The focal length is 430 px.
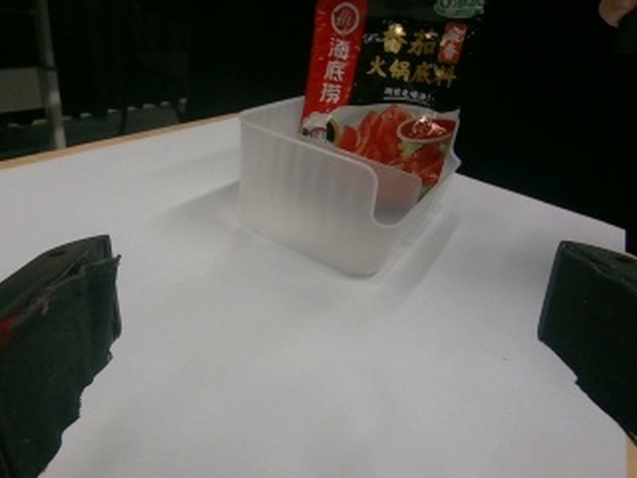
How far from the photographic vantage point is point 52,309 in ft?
0.210

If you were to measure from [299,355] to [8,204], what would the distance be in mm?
269

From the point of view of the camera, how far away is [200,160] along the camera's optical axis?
474 mm

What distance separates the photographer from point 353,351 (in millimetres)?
268

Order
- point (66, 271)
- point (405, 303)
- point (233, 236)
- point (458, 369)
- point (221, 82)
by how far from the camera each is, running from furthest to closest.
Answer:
point (221, 82)
point (233, 236)
point (405, 303)
point (458, 369)
point (66, 271)

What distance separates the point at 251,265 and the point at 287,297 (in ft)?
0.140

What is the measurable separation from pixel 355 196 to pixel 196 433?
176 mm

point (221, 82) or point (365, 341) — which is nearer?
point (365, 341)

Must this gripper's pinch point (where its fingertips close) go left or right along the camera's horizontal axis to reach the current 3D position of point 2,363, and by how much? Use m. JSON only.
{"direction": "left", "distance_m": 0.043}

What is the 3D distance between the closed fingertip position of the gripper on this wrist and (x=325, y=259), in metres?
0.226

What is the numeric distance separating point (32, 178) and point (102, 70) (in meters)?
2.250

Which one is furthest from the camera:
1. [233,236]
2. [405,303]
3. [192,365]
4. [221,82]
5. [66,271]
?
[221,82]

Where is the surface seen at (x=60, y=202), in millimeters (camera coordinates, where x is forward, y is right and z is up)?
(348, -217, 31)

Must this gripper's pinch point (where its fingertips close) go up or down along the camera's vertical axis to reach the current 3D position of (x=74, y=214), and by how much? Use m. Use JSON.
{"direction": "up", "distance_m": 0.028}

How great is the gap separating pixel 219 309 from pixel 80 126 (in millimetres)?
2310

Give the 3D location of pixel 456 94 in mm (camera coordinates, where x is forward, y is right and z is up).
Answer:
(369, 115, 121)

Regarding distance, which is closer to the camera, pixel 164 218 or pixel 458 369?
pixel 458 369

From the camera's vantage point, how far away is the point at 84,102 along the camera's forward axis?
2247 mm

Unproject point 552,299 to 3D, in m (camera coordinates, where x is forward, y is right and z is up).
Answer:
(0.091, 0.047, -0.012)

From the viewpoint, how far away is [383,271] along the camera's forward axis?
1.146ft

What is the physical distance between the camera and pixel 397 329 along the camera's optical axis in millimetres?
293

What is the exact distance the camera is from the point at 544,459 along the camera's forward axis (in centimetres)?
22.8

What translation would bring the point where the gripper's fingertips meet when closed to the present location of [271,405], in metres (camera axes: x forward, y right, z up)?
(0.109, -0.026, -0.079)

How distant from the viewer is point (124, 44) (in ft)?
7.463

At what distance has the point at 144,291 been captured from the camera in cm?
27.6
